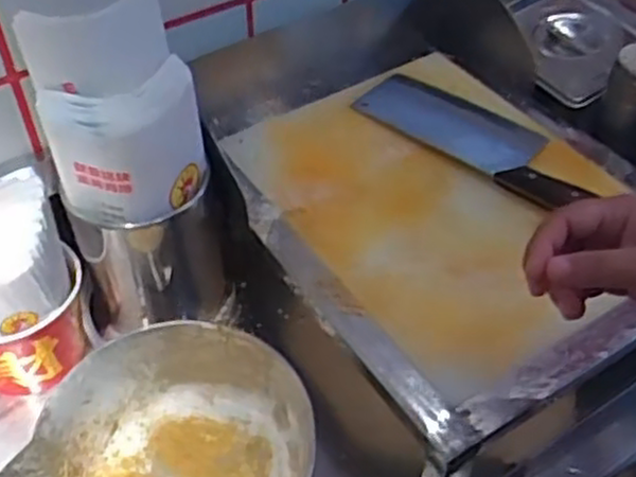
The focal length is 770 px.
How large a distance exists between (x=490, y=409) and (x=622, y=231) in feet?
0.582

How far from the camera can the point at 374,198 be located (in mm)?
697

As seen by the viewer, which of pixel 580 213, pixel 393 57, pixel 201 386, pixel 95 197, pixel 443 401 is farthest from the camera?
pixel 393 57

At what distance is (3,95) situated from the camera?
0.678 metres

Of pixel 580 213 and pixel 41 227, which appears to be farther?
pixel 41 227

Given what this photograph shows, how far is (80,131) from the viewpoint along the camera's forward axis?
0.563 meters

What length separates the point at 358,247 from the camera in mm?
655

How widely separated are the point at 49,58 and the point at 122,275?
0.233 metres

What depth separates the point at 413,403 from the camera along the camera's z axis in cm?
56.0

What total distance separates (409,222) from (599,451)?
0.253 metres

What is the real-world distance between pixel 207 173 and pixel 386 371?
0.227 m

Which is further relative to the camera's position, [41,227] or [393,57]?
[393,57]

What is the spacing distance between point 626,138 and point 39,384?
596 mm

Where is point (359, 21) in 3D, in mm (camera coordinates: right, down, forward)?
(43, -222, 794)

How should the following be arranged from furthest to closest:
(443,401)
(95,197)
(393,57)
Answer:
(393,57)
(95,197)
(443,401)

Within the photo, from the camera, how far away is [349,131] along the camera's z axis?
75.0cm

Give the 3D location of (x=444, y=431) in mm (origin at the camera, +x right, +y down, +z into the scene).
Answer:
(90, 137, 550)

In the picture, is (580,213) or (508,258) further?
(508,258)

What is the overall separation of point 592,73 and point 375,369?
41.2 centimetres

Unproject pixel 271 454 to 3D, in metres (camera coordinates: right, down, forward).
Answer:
(-0.039, 0.182, 0.653)

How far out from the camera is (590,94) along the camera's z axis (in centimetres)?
78.0

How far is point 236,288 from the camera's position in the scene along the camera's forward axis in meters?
0.787

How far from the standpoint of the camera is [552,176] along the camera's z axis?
702 millimetres
